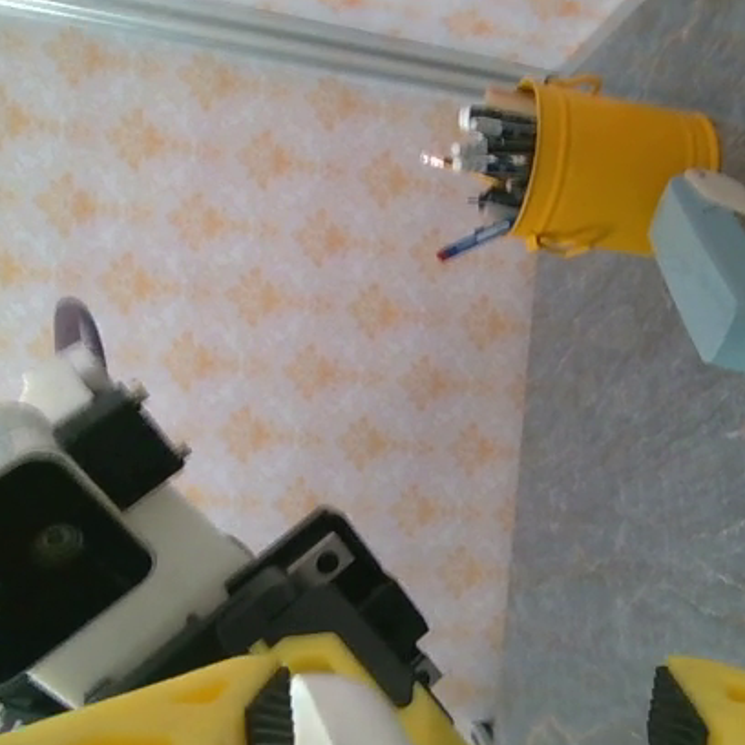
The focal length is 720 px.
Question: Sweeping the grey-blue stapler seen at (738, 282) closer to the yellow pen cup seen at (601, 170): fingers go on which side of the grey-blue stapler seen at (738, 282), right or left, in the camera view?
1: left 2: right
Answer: 2

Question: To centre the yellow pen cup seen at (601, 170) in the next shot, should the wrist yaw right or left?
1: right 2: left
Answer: 1

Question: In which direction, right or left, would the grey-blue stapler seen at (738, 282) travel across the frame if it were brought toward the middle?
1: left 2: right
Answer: 1

